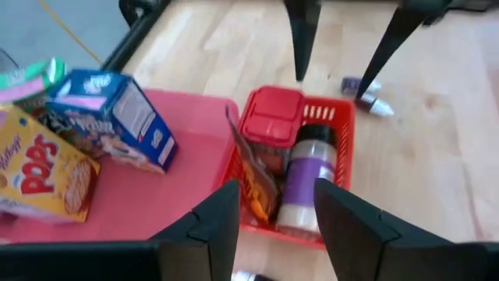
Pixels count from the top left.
On the horizontal axis of the image, the purple-labelled jar near [306, 169] is positioned relative to the gripper on the right.
Vertical direction in the photo, the brown packet near [257, 173] to the red lidded box near [271, 124]: up.
Vertical direction in the photo, the purple-labelled jar near [306, 169] to the red lidded box near [271, 124]: up.
